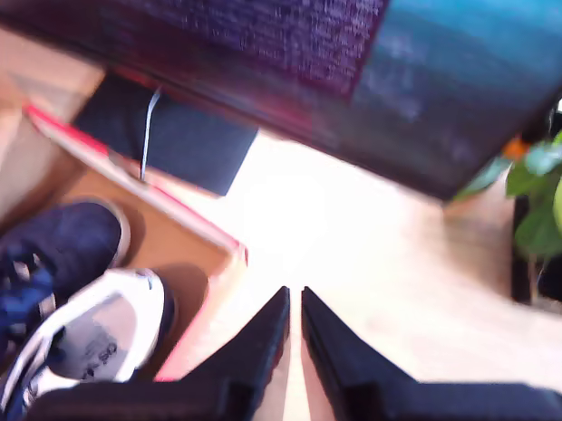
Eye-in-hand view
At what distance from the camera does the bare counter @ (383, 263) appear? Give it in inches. 16.6 inches
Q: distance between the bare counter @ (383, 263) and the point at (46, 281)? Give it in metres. 0.304 metres
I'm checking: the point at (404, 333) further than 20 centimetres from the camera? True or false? true
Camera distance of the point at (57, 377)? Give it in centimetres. 29.2 centimetres
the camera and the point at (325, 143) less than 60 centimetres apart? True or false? true
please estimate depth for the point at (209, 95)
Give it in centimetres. 32.7 centimetres
